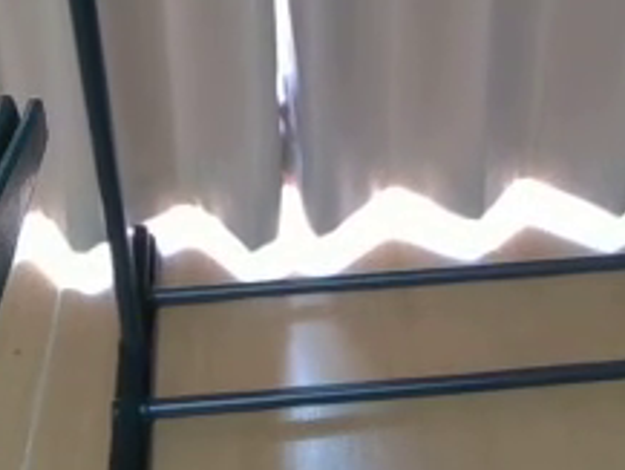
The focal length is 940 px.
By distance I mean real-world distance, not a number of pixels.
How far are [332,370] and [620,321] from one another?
0.334 m

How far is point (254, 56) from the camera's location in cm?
100.2

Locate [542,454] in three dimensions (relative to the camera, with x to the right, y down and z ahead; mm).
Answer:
(229, 215, 950)

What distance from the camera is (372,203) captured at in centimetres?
119.5

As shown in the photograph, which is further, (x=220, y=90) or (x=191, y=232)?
(x=191, y=232)

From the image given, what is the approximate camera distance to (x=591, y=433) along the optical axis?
0.967m

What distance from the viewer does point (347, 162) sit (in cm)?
113.2

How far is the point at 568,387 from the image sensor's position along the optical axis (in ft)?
3.321

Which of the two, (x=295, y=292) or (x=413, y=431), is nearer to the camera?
(x=413, y=431)

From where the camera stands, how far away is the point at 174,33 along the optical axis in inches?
41.15

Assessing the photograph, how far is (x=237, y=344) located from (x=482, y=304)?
287mm

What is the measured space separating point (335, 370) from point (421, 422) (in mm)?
115

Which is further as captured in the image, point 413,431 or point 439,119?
point 439,119

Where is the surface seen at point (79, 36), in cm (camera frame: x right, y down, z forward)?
(-19.7, -16.9, 78.9)

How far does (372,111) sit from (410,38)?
10.2 cm

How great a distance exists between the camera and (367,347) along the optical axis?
3.494 feet

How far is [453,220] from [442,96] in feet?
0.589

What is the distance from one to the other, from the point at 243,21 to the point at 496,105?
0.319m

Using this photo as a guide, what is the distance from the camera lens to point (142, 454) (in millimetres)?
937

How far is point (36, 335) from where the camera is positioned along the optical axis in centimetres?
108.8

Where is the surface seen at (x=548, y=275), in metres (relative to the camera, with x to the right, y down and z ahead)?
(0.284, 0.046, 1.137)
